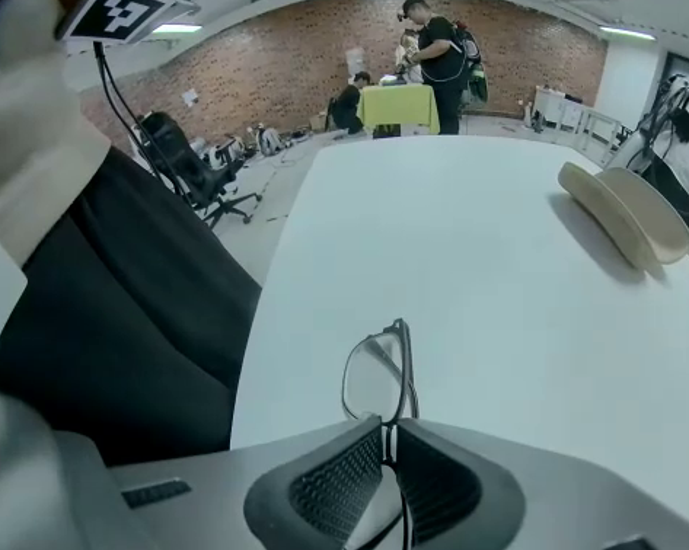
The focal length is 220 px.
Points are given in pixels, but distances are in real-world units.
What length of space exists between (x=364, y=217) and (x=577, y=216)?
277 millimetres

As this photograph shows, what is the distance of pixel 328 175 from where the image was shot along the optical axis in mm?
358

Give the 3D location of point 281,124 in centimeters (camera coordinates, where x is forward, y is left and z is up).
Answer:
(417.6, 132.9, 303.3)

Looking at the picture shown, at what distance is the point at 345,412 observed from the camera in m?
0.12

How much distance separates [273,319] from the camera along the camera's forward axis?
185 mm

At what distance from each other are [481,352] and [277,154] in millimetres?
4147

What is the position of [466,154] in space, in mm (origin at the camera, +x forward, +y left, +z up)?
(339, -205, 223)

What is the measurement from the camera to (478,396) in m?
0.11

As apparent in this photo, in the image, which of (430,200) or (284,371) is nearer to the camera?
(284,371)

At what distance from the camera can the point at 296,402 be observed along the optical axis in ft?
0.44

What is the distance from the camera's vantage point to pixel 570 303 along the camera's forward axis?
12.5 centimetres

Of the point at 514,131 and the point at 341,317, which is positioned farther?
the point at 514,131

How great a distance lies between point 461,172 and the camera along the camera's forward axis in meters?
0.29

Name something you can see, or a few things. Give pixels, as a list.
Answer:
- case [627,216]

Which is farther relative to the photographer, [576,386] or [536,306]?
[536,306]

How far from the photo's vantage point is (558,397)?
8.6cm

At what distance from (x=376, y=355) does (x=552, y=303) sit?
15.2cm

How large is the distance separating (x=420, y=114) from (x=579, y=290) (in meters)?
2.37
